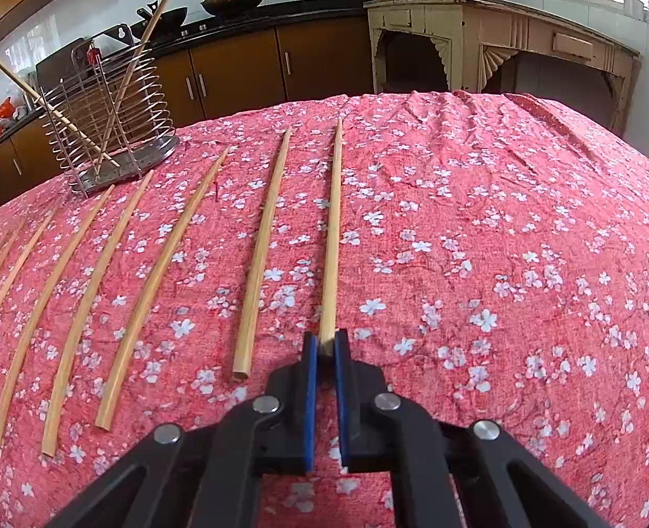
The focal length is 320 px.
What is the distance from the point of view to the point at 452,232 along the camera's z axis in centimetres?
17.5

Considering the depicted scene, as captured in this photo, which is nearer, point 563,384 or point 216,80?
point 563,384

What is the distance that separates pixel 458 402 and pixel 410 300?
53 mm

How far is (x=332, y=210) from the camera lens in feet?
0.642

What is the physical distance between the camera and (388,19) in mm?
855

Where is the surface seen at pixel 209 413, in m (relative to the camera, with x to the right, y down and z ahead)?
(-0.046, 0.059, 0.112)

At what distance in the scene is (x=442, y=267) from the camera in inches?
6.15

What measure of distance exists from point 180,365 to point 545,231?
0.218 meters

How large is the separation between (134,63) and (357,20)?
49.18 inches

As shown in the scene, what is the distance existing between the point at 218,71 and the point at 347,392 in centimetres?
143.0

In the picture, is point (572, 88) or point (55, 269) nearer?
point (55, 269)

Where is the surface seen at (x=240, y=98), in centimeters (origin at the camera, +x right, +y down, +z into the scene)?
(-37.0, -72.5, 124.2)

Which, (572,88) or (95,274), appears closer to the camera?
(95,274)

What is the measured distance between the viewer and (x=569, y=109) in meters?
0.389

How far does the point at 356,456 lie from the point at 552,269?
151 millimetres

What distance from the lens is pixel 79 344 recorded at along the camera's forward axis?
0.138 metres

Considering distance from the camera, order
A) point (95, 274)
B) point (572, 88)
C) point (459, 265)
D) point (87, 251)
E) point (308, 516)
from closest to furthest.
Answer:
point (308, 516) < point (459, 265) < point (95, 274) < point (87, 251) < point (572, 88)

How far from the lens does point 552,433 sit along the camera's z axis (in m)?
0.089

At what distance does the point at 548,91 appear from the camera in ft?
3.478

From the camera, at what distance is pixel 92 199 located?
0.877 ft

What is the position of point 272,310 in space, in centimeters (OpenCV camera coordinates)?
(-2.4, 2.2, 14.7)

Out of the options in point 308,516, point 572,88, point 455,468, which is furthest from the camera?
point 572,88

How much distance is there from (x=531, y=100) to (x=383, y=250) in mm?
417
